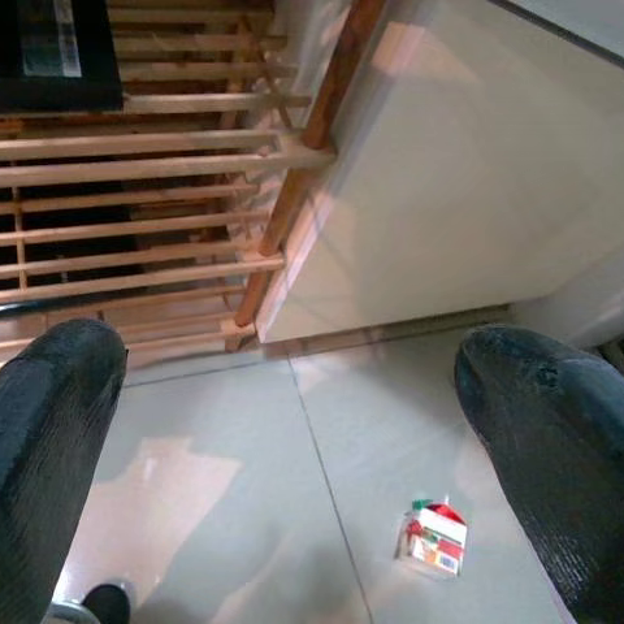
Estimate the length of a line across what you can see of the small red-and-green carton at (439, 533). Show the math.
Physical size: about 9.4 cm
Edges: (402, 524), (466, 541)
Size in the image = sqrt((466 - 402)^2 + (541 - 524)^2) = 66 px
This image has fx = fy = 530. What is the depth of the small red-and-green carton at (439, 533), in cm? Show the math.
Depth = focal length * physical size / size in the image = 530 * 9.4 / 66 = 75.5 cm
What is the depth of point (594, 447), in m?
0.065
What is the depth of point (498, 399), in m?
0.087
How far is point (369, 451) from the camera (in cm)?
84.0
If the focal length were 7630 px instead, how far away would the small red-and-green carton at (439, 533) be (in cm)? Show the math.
Depth = focal length * physical size / size in the image = 7630 * 9.4 / 66 = 1086.7 cm
